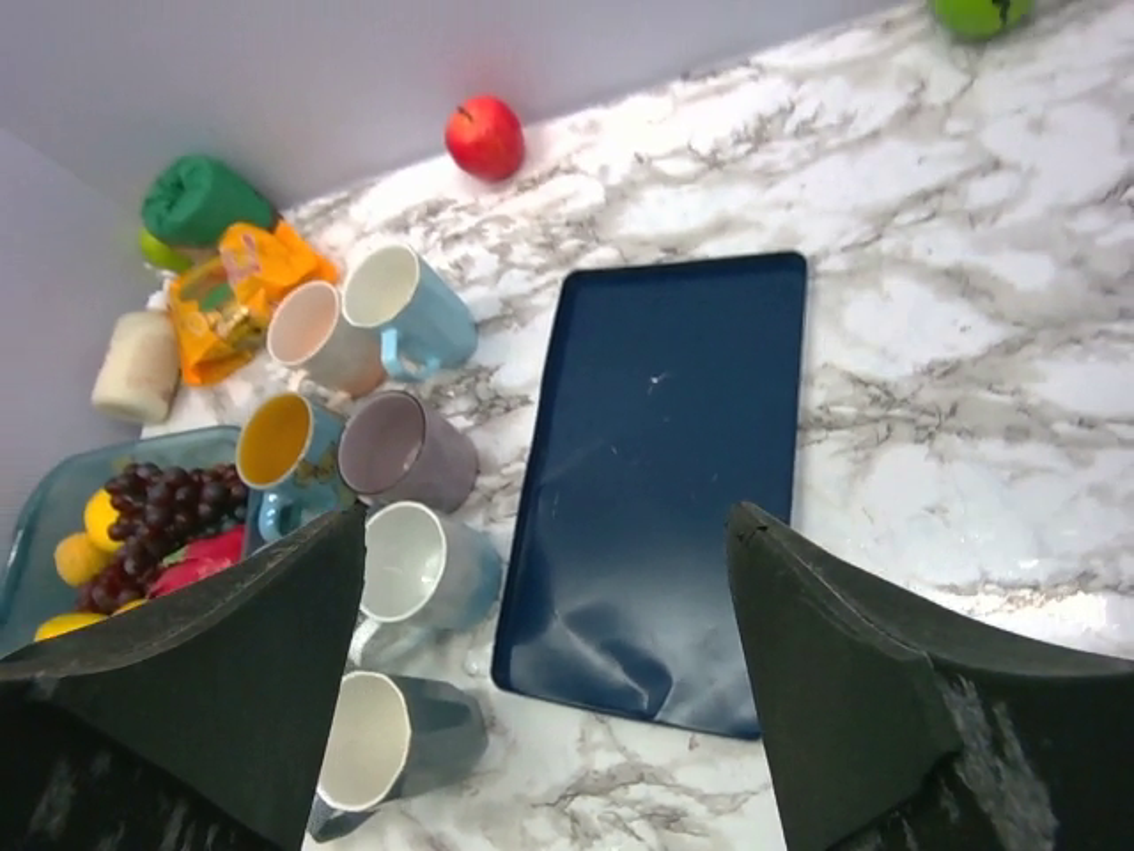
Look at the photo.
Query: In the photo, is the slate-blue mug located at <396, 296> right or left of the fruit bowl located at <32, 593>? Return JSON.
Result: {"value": "right"}
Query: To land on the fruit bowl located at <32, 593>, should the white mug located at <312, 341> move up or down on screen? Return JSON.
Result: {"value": "down"}
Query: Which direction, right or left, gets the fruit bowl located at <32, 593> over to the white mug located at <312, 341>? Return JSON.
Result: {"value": "right"}
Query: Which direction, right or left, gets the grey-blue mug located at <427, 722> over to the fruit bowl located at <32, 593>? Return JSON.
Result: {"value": "left"}
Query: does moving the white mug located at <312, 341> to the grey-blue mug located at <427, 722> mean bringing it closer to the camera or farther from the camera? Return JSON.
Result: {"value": "closer"}
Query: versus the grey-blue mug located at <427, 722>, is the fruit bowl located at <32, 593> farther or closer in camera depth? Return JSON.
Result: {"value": "farther"}
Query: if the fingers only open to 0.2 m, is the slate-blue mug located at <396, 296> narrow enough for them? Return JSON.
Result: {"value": true}
